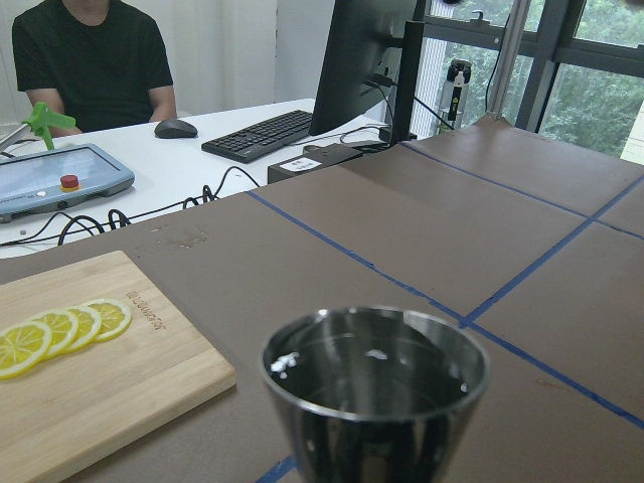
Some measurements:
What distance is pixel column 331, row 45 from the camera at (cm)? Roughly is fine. 81
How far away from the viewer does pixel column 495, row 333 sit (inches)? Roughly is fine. 19
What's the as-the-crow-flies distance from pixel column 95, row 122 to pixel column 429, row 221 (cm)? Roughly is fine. 128
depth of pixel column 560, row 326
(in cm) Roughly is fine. 51
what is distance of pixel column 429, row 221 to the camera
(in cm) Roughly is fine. 70
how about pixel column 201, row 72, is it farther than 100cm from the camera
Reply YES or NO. YES
